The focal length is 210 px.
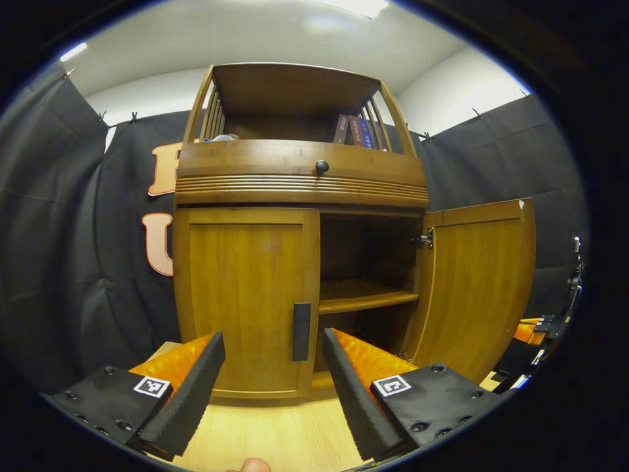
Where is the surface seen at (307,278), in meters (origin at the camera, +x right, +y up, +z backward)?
(-0.011, -0.091, -0.387)

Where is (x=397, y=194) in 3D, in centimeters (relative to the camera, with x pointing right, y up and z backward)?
(18.6, 10.2, -43.1)

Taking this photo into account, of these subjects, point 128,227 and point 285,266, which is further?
point 128,227

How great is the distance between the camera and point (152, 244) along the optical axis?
0.71 metres

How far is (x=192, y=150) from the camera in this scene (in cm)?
34.4

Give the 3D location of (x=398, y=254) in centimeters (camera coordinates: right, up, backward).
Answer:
(24.5, -5.9, -57.5)

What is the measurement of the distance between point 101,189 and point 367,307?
121.2 cm

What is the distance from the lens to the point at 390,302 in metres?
0.44

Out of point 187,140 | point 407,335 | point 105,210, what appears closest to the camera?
point 187,140

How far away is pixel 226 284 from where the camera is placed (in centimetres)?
35.1

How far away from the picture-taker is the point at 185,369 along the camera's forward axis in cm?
7.3

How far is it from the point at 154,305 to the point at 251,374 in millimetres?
707

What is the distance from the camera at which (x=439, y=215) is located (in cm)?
40.9

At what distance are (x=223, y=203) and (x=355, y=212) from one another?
26.0 cm

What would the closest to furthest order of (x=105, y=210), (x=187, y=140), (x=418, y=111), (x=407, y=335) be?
1. (x=187, y=140)
2. (x=407, y=335)
3. (x=105, y=210)
4. (x=418, y=111)

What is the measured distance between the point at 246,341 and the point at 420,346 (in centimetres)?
42.4

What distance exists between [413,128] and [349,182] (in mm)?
1281

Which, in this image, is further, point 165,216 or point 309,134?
point 309,134

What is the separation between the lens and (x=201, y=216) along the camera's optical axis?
339 millimetres

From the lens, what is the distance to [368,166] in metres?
0.42

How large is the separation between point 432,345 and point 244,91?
3.529 feet

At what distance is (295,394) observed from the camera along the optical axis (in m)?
0.38

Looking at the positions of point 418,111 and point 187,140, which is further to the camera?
point 418,111
